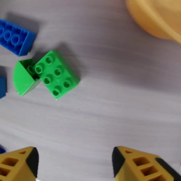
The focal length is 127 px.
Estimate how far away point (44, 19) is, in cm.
13.1
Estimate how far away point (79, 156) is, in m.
0.188
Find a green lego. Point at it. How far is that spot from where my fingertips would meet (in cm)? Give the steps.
Where the fingertips would meet: at (80, 154), depth ≈ 9.0 cm
Green lego: at (48, 75), depth ≈ 13.1 cm
Ahead = object depth - fingertip depth = 13.1 - 9.0 = 4.1 cm
Right of the fingertips ≈ -3.3 cm
Down from the fingertips ≈ -6.6 cm
Distance = sqrt(ahead^2 + right^2 + down^2) = sqrt(4.1^2 + (-3.3)^2 + (-6.6)^2) = 8.4 cm
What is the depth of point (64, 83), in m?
0.131
